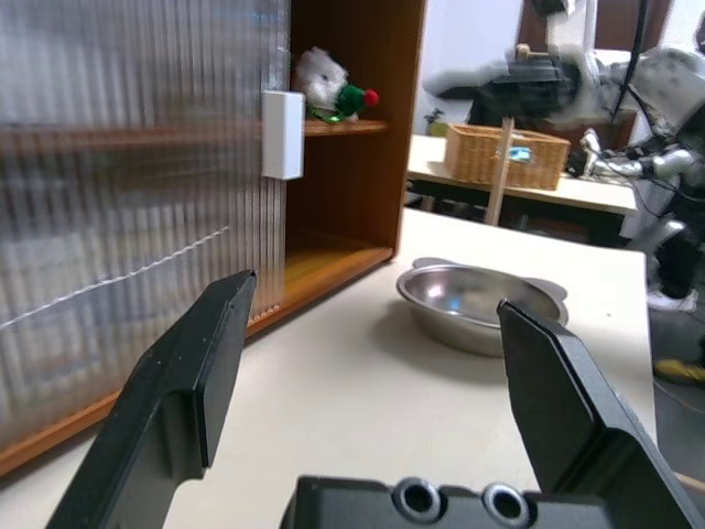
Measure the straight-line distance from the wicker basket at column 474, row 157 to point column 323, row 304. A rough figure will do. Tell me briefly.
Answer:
Close to 78 cm.
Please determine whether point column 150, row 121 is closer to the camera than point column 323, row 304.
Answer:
Yep.
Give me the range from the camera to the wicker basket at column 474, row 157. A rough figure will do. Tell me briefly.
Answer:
Looks like 106 cm.
